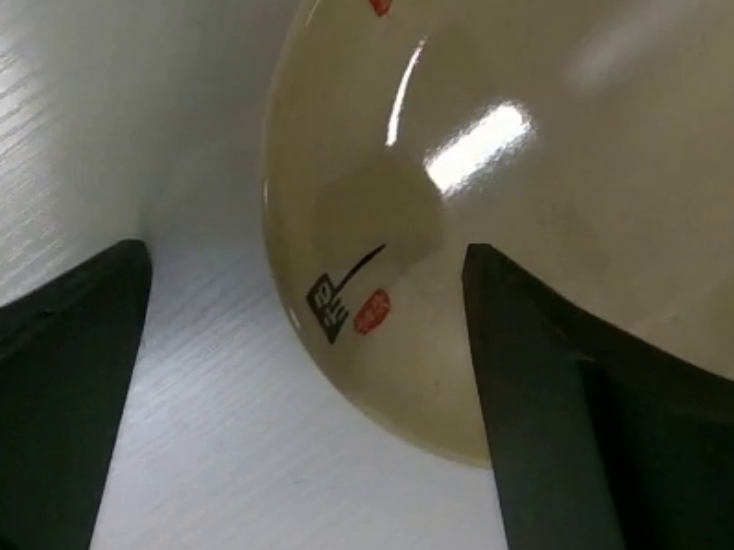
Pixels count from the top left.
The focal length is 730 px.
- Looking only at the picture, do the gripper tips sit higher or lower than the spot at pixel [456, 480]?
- Higher
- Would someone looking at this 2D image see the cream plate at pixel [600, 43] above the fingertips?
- Yes
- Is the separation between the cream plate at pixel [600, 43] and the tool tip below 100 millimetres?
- Yes
